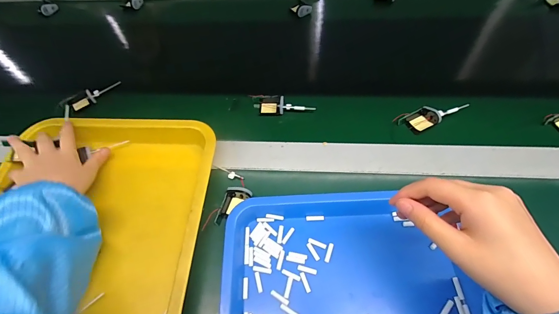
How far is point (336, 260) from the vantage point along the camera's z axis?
35.5cm

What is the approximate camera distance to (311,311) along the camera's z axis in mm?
329

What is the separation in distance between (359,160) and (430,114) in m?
0.143

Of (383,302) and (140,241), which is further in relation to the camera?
(140,241)

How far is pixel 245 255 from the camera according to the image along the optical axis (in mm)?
365

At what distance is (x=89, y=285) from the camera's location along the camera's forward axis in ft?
1.124

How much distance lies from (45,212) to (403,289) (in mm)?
388

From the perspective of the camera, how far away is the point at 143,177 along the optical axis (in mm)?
430

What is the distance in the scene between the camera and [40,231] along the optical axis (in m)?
0.292

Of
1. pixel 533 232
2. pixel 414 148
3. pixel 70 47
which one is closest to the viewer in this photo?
pixel 533 232

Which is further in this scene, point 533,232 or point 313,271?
point 313,271

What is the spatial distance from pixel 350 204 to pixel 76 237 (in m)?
0.322

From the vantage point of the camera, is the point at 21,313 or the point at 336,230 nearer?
the point at 21,313

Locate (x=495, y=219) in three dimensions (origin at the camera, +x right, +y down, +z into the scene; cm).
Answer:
(15.0, 4.4, 20.9)

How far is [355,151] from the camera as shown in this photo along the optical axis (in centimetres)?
43.3

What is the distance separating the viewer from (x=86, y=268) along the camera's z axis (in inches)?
13.36

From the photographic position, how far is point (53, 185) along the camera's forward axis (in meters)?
0.319

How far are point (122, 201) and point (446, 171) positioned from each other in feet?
1.469

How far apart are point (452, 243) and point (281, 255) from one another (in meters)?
0.193

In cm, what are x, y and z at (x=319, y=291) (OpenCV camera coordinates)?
(4.6, 15.3, 33.9)

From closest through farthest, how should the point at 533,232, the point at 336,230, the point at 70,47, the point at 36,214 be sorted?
1. the point at 533,232
2. the point at 36,214
3. the point at 336,230
4. the point at 70,47

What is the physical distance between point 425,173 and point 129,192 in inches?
16.24

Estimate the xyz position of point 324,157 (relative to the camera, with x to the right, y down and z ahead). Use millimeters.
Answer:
(65, 1, 430)
